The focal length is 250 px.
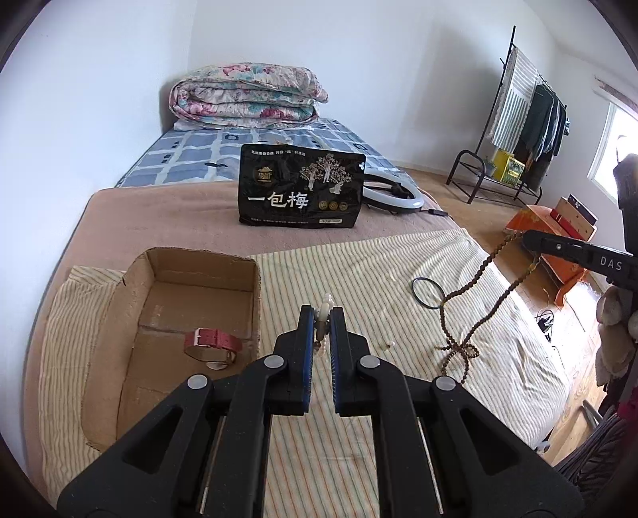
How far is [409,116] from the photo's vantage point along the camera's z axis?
1.626m

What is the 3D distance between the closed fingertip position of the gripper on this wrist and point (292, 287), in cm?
23.1

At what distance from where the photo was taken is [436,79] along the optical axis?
4.656ft

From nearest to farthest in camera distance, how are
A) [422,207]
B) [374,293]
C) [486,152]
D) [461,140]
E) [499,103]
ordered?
[374,293], [422,207], [499,103], [486,152], [461,140]

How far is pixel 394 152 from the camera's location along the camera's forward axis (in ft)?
6.009

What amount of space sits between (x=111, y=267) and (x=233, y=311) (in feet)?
0.767

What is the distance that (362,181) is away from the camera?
1.502 feet

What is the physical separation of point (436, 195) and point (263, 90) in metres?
1.378

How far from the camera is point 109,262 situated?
301 millimetres

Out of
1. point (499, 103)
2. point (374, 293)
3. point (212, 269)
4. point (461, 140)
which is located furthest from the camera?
point (461, 140)

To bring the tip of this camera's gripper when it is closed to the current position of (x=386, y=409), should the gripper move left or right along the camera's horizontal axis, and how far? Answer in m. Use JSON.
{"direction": "right", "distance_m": 0.017}

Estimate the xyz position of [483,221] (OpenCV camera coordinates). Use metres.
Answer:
(1.213, -0.230, 1.535)

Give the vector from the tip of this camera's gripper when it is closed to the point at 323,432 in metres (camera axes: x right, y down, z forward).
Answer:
(0.004, 0.158, 0.081)

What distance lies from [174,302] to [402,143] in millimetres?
1976

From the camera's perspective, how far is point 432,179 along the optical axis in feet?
6.260

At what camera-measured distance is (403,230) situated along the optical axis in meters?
0.541

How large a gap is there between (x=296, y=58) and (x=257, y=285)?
5.003 ft

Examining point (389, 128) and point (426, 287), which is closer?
point (426, 287)

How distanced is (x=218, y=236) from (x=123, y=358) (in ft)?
0.876

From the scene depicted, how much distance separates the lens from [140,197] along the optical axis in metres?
0.440

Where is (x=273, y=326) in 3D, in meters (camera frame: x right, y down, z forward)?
(-0.060, 0.095, 0.301)

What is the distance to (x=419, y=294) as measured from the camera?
1.290 feet

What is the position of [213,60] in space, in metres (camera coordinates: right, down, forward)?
(-0.630, -1.136, 1.023)

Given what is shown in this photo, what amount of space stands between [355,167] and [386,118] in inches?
58.94

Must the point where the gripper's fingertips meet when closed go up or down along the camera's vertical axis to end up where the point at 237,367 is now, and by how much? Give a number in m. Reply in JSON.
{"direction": "down", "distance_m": 0.095}

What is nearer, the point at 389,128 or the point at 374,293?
the point at 374,293
